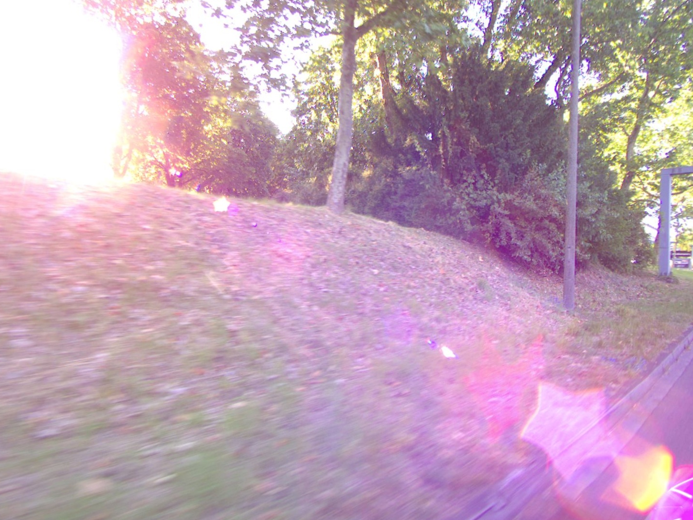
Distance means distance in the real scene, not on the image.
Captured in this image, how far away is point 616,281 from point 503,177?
723 centimetres

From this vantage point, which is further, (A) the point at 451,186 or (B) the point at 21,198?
(A) the point at 451,186

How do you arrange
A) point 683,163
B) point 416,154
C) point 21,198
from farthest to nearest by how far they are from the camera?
point 683,163, point 416,154, point 21,198

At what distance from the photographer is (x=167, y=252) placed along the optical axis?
257 inches

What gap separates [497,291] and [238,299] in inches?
260

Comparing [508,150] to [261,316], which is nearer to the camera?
[261,316]

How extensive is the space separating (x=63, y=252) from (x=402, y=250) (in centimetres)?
690

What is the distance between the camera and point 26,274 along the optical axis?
15.7 ft

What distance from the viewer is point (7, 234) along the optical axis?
5.34 m

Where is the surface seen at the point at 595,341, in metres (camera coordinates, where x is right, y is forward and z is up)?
(3.67, 7.45, -1.17)

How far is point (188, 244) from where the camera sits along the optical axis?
22.9 feet

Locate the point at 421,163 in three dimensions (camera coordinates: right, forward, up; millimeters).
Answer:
(2422, 15785, 3020)

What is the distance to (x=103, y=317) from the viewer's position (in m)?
4.67

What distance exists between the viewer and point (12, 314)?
13.8ft

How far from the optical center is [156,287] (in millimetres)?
5506

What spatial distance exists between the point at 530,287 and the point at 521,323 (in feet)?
11.9

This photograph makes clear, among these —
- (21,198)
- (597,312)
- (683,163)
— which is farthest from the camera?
(683,163)

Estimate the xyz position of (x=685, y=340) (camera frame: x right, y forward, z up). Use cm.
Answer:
(549, 834, -126)

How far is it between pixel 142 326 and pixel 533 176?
41.0ft

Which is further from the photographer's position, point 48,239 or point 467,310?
point 467,310

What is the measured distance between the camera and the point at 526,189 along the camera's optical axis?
1463 centimetres

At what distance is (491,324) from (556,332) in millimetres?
1234

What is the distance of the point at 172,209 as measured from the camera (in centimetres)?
795
